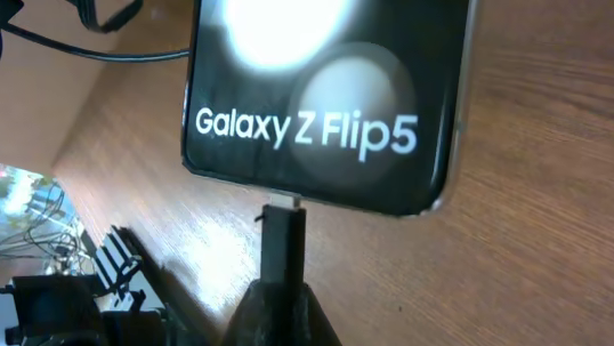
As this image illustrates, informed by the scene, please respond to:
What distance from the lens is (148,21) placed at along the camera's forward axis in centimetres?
67.6

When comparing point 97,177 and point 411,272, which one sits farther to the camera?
point 97,177

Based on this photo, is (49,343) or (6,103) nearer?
(49,343)

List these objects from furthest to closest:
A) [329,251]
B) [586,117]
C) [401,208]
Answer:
[329,251] > [586,117] > [401,208]

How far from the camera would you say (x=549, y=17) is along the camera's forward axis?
28.3cm

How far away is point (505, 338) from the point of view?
24.2 cm

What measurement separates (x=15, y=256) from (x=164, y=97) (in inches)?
97.98

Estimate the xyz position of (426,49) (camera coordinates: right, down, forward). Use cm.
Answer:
(2.2, -2.2, 6.8)

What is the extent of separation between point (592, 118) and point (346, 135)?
25.4 cm

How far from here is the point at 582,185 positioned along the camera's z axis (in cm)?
24.3

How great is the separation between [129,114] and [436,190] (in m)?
0.636

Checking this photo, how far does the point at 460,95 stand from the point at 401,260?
0.244m

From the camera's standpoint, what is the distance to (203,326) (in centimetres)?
38.1

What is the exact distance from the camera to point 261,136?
85 mm

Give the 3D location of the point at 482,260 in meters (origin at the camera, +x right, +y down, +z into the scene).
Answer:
(0.120, 0.060, 0.262)

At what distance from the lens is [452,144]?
6.7 cm

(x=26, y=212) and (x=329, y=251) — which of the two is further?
(x=26, y=212)

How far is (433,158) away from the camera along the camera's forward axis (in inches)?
2.63

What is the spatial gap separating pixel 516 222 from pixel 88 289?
349 millimetres

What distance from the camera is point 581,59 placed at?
0.866 ft

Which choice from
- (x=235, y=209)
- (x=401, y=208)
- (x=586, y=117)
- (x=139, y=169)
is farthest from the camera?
(x=139, y=169)

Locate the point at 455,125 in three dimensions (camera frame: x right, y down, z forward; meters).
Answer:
(0.026, -0.008, 0.066)

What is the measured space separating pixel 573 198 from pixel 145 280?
40.0 centimetres
